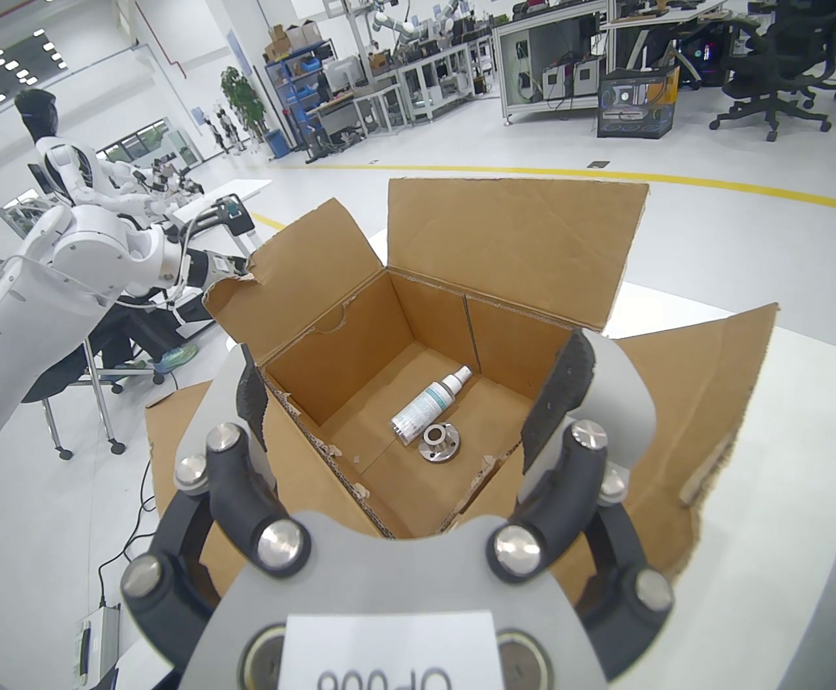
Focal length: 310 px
> gripper aperture needed for the small metal flange at (x=440, y=443)?
A: 1 inch
B: 2 inches
B
> Distance of the white spray bottle at (x=430, y=402) from the lens?
A: 2 inches
B: 17 inches
C: 4 inches
D: 8 inches
B
> Give me the range from the camera to the small metal flange at (x=440, y=443).
A: 15 inches
B: 10 inches
A
